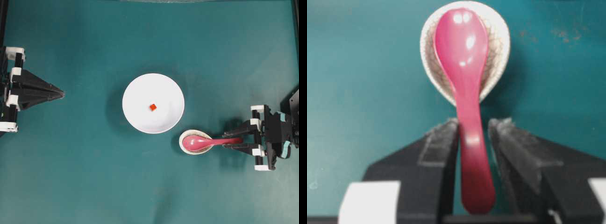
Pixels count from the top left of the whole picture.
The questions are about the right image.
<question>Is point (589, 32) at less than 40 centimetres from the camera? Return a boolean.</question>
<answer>true</answer>
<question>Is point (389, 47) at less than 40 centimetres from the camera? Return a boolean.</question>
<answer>true</answer>
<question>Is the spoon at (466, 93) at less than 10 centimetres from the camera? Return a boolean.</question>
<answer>false</answer>
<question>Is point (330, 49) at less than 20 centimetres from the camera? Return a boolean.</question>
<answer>false</answer>
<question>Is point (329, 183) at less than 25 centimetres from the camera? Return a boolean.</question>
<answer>true</answer>
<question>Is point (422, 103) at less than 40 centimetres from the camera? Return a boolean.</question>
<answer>true</answer>
